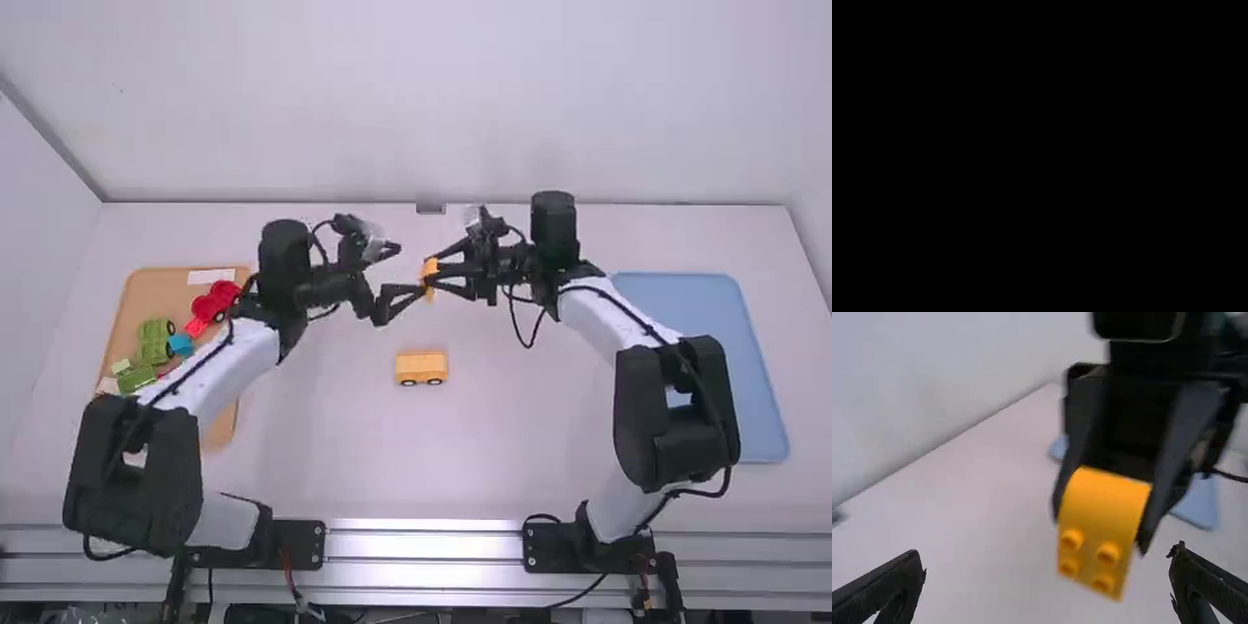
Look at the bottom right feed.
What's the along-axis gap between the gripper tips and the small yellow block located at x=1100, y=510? The forward offset of the small yellow block located at x=1100, y=510 from the gripper's fingertips along the gripper's pointing direction is 1.0 centimeters.
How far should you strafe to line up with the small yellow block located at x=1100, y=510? The lateral shift required before the jaws line up with the small yellow block located at x=1100, y=510 is 2.0 centimeters right.
